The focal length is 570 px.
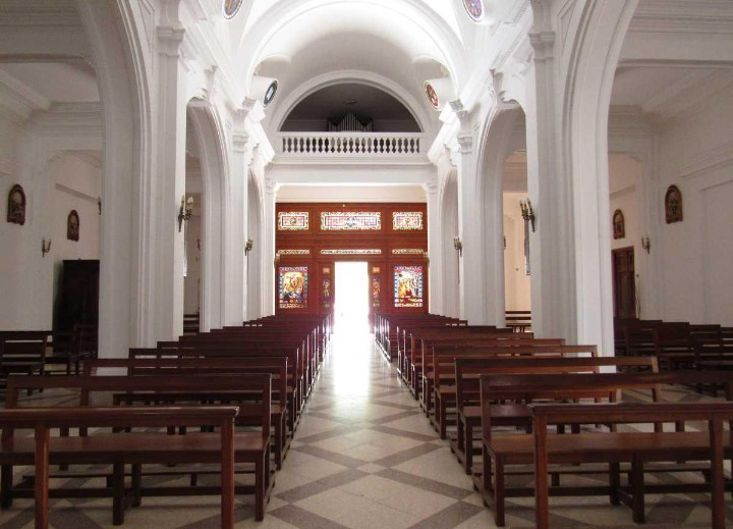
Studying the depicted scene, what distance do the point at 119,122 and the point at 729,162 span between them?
30.3 ft

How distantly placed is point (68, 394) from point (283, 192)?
466 inches

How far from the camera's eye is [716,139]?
9.87m

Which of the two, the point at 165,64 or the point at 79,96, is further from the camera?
the point at 79,96

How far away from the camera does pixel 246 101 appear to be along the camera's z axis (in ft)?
35.8

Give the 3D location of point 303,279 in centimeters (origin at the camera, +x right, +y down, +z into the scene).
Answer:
(-197, 48, 1808)

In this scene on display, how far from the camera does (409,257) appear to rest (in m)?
18.3

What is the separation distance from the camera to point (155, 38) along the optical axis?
6457 millimetres

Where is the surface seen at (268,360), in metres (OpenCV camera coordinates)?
(-0.69, 0.67, 4.01)

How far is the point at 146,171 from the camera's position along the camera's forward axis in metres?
6.19

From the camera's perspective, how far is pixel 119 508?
2.89 meters

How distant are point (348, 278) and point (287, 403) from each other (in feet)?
73.4

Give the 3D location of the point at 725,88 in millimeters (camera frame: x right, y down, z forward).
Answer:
(5926, -2908, 9477)

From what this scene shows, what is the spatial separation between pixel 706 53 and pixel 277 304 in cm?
1345

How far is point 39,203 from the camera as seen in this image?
10828 millimetres

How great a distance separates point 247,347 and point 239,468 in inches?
61.1

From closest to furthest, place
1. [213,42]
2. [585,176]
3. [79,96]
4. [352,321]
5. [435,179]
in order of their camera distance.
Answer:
[585,176]
[213,42]
[79,96]
[435,179]
[352,321]

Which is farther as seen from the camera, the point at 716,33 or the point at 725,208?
the point at 725,208

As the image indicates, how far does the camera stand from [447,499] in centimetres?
326

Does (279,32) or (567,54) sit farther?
(279,32)

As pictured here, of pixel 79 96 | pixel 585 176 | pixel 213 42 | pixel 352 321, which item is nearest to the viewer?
pixel 585 176

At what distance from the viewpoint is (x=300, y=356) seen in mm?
5750

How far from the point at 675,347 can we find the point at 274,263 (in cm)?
1145
